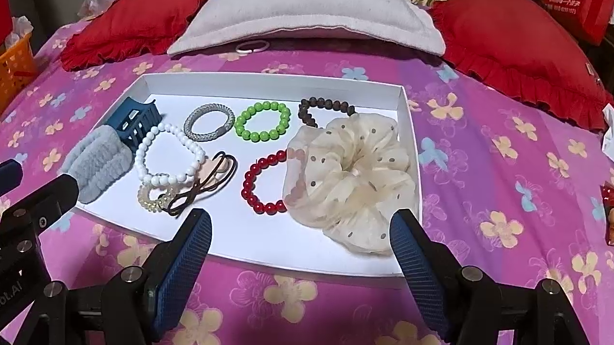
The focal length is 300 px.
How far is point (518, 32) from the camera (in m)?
0.344
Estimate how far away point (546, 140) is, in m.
0.275
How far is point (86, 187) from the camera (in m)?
0.239
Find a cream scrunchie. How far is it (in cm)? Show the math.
Position in the image: (348, 178)
Edges: (285, 201), (410, 176)
Size in pixels = sqrt((410 - 285)**2 + (201 - 176)**2) = 127 px
True size ~ 9.9 cm
Depth = focal length * true size / size in pixels = 300 * 9.9 / 127 = 23.4 cm
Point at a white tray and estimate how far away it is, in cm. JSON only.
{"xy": [278, 244], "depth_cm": 21.9}
